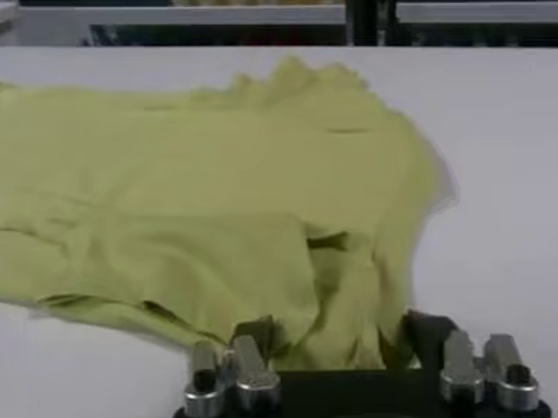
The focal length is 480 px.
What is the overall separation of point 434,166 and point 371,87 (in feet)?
0.535

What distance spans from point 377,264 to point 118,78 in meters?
0.432

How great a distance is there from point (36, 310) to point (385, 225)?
21.0 centimetres

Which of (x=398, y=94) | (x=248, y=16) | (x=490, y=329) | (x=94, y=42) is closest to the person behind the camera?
(x=490, y=329)

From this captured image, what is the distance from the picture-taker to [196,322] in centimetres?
24.5

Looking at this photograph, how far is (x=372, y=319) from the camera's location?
232 mm

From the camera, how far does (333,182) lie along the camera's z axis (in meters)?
0.347

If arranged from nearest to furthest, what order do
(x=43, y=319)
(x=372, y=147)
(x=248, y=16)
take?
(x=43, y=319)
(x=372, y=147)
(x=248, y=16)

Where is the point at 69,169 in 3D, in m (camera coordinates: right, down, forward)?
(-0.167, -0.032, 0.408)

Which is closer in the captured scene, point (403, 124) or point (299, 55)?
point (403, 124)

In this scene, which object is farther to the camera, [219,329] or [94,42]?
[94,42]

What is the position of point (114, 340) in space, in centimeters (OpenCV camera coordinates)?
(-8.5, 6.9, 25.9)

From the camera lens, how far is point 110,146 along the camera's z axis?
1.432ft

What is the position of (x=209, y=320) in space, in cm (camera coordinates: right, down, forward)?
(-3.4, 5.6, 24.5)

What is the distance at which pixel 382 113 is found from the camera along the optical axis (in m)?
0.418

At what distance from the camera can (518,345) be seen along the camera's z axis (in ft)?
0.721

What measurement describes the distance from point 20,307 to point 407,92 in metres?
0.369

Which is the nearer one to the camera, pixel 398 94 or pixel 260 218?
pixel 260 218

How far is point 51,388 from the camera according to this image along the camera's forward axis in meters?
0.239

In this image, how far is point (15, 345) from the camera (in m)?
0.265

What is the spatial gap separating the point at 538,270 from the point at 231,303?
17.3cm

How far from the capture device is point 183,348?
0.248 meters

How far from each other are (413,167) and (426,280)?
111 millimetres
